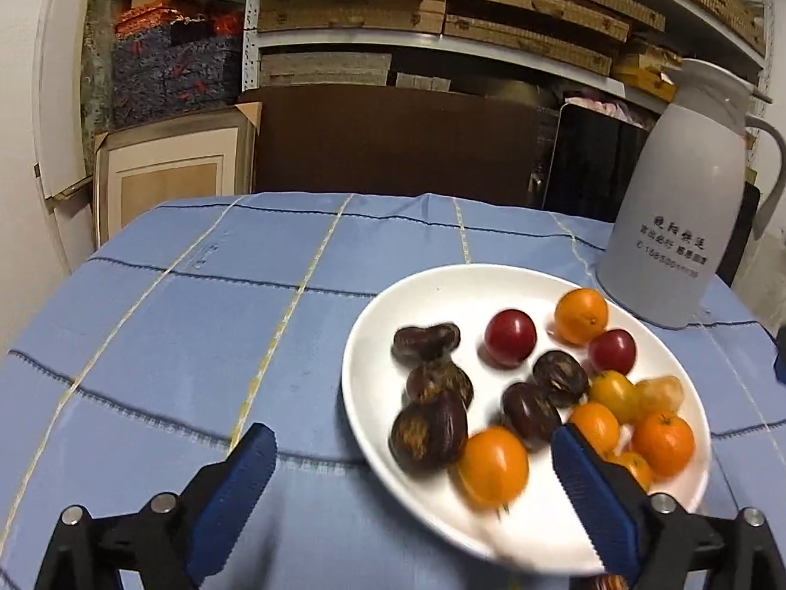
Q: What would you say the width of the dark fruit at pixel (429, 432) is, in millimetres? Digits only.
A: 40
Q: From the dark fruit at pixel (429, 432), how far is the white plate at pixel (542, 534), in millimetres? Digits only.
A: 83
